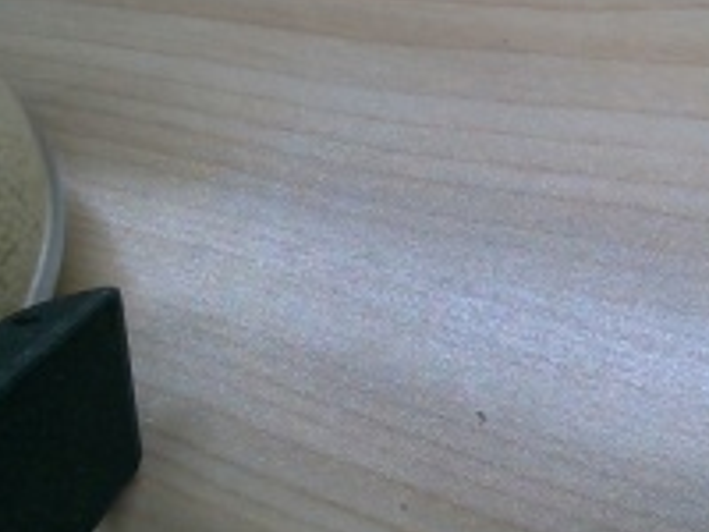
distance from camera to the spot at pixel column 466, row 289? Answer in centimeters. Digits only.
8.5
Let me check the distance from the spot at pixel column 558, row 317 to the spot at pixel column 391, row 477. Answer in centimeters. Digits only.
2.5
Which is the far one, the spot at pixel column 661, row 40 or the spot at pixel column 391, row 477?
spot at pixel column 661, row 40
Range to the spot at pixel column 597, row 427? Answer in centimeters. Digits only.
7.7
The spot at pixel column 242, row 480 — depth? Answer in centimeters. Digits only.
7.8
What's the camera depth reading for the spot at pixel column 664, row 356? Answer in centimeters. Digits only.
8.0
